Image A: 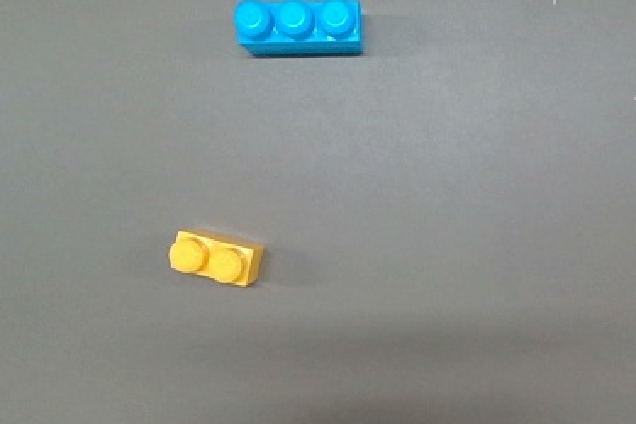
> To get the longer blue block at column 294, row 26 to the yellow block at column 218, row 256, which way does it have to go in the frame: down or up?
down
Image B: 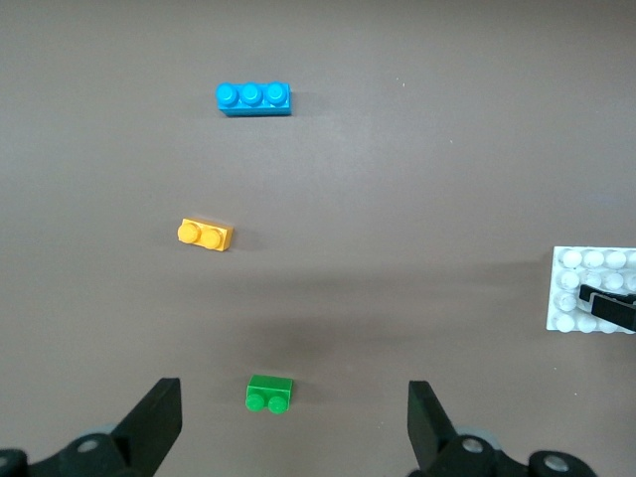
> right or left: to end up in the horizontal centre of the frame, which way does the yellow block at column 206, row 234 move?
right
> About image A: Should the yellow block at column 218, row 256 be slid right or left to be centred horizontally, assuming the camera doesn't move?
right
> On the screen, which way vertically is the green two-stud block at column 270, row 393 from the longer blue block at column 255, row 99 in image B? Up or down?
down
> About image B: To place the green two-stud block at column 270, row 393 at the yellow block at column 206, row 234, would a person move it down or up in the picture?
up
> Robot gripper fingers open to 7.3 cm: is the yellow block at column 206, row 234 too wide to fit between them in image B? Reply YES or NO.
NO
